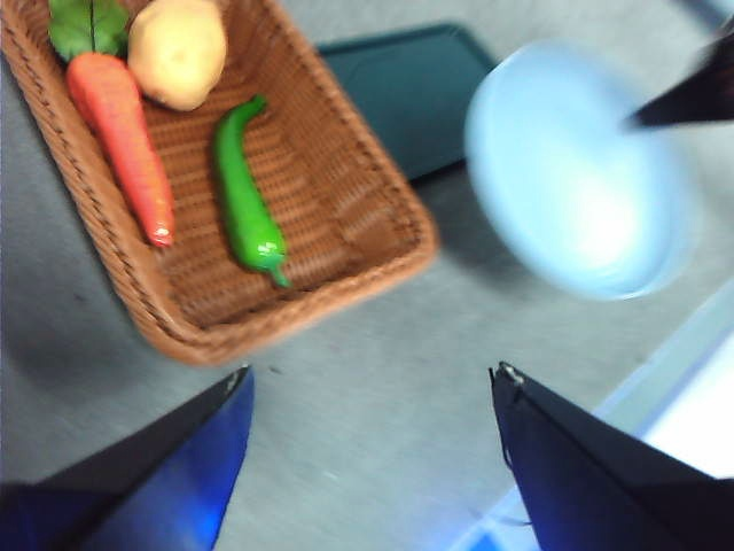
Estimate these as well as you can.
Operator: Going by the image alone, is the carrot on the right or the left of the green pepper?
Robot: left
Operator: Does forward motion of 10 centimetres put the gripper's fingertips on the far side of the point level with the carrot? Answer yes or no.
Robot: no
Operator: If the gripper moves 11 centimetres forward, will its fingertips undershoot the green pepper? Answer yes or no.
Robot: yes
Operator: To get to the wicker basket at pixel (379, 195), must the carrot move right or left in the picture?
Robot: right
Operator: For the gripper to avoid the carrot, is the correct image-space direction down or up?
Robot: down
